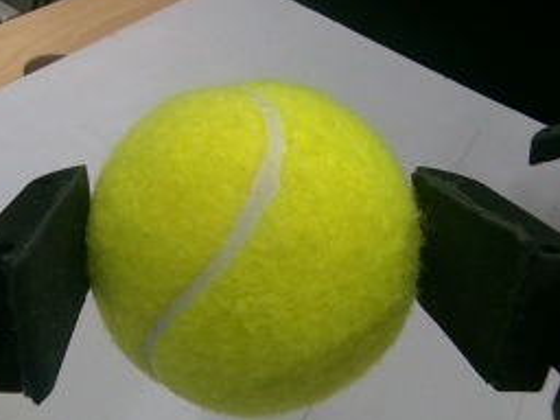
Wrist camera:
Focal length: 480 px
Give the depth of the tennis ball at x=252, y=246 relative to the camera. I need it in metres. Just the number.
0.069

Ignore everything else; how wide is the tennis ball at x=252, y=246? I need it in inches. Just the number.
2.3

